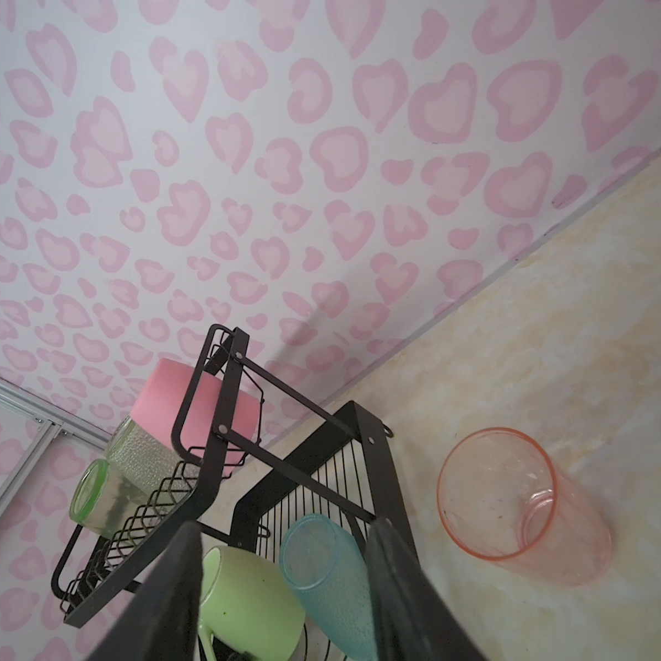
need to line up on the pale green mug, how much each way
[A] left by 2.5 centimeters, then up by 29.9 centimeters
[B] right by 2.5 centimeters, then down by 29.9 centimeters
[C] left by 2.5 centimeters, then down by 29.9 centimeters
[D] right by 2.5 centimeters, then up by 29.9 centimeters
[C] left by 2.5 centimeters, then down by 29.9 centimeters
Identify whether the translucent pink-orange cup is left or right of the gripper in the image.
[A] right
[B] left
[A] right
Is the gripper going to be short of the pale green mug even after moving 6 centimeters in the direction it points?
[A] No
[B] Yes
[B] Yes
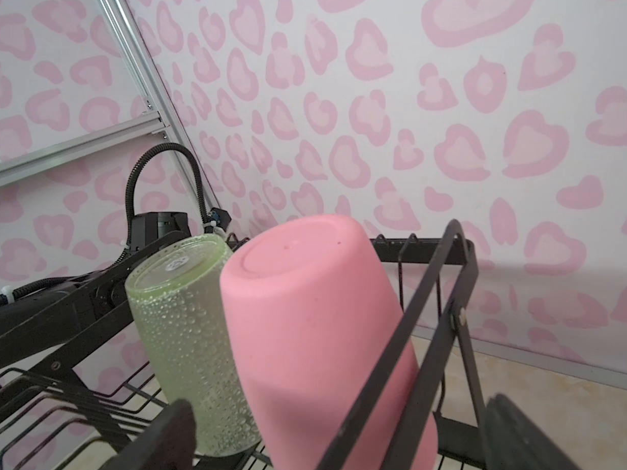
Identify whether the frosted cup @ <174, 283> is left or right of the gripper in the image.
[A] left
[B] right
[A] left
Is the gripper going to be short of the frosted cup @ <174, 283> even after moving 10 centimeters in the direction it points?
[A] No
[B] Yes
[A] No
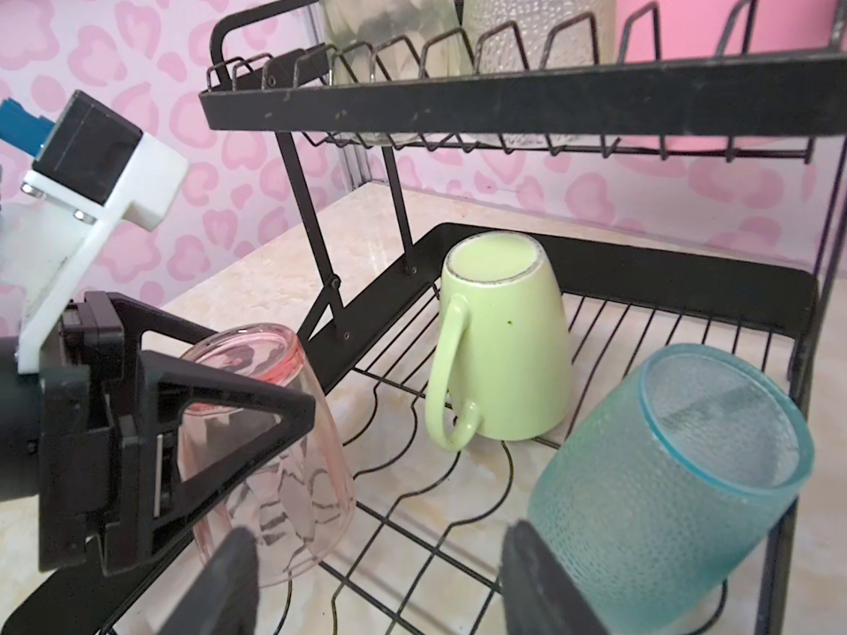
Identify whether the yellow-green cup is left or right of the gripper in the image.
[A] left
[B] right
[B] right
Is the gripper going to be short of the dish rack @ <645, 300> even after moving 40 centimeters in the direction it points?
[A] No
[B] Yes
[A] No
